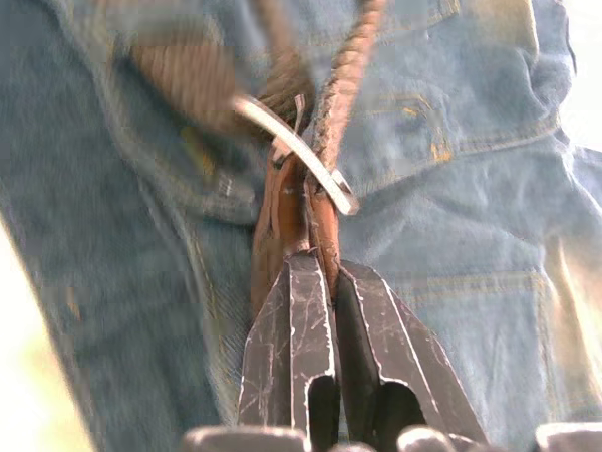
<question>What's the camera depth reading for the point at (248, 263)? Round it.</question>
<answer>14 cm.</answer>
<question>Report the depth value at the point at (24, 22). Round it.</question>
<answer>13 cm.</answer>
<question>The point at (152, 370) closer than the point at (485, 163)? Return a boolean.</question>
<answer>True</answer>
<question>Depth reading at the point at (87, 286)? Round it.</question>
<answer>13 cm.</answer>
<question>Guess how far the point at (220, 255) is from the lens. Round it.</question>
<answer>14 cm.</answer>
